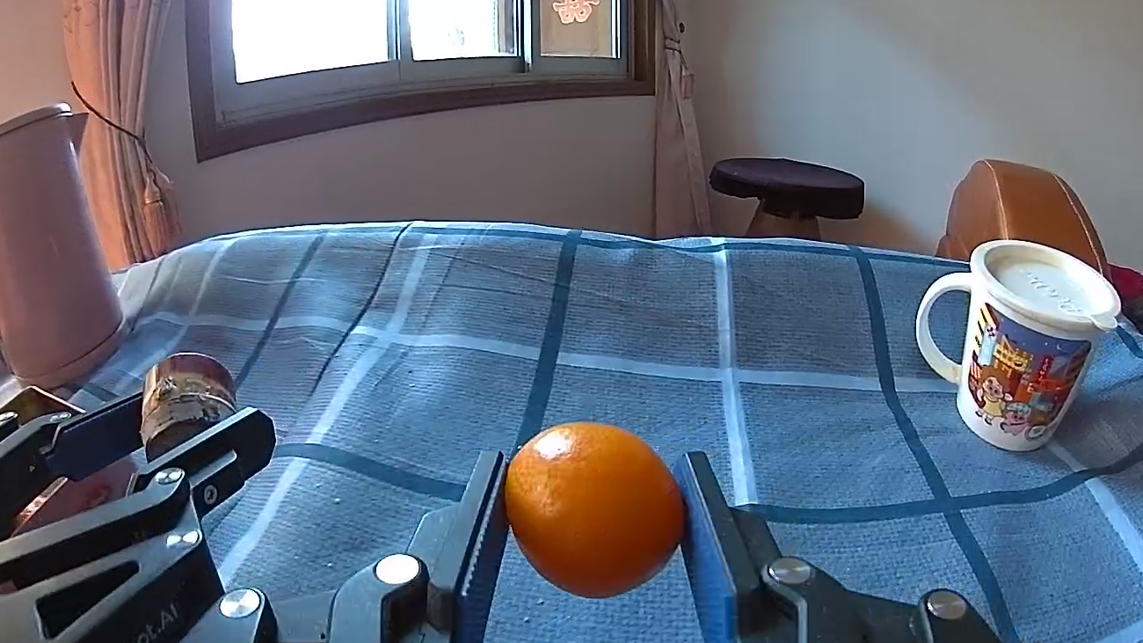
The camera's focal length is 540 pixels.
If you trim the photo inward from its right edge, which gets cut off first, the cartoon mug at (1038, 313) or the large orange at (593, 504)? The cartoon mug.
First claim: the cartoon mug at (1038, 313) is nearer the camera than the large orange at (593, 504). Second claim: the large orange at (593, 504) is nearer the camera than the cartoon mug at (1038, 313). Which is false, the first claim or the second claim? The first claim.
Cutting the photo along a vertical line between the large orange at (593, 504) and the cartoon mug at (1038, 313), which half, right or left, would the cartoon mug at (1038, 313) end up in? Right.
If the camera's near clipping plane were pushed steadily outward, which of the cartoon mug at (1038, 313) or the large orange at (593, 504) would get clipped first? The large orange.
